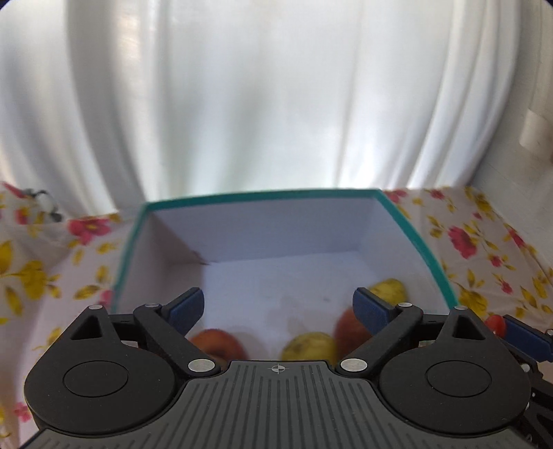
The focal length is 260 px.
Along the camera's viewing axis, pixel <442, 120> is 39.7 centimeters out.
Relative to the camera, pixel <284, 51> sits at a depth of 30.0 centimeters.
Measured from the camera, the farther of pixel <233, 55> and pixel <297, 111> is pixel <297, 111>.
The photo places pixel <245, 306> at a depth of 29.7 centimeters.
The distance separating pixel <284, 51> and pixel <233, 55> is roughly 7.2 centimeters.
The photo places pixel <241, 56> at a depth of 29.3 centimeters.
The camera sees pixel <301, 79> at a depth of 33.6 centimeters.
